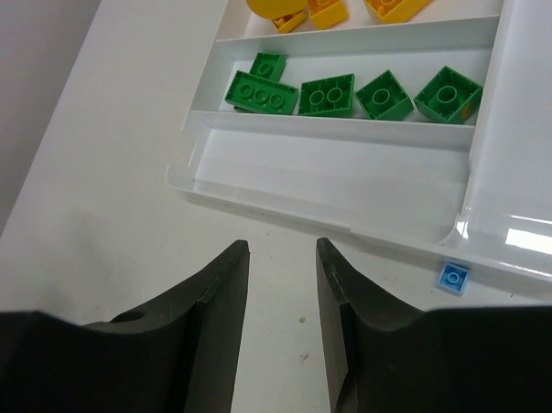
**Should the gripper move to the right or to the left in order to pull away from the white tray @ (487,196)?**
left

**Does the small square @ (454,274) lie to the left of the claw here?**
no

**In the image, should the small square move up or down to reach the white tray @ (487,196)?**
up

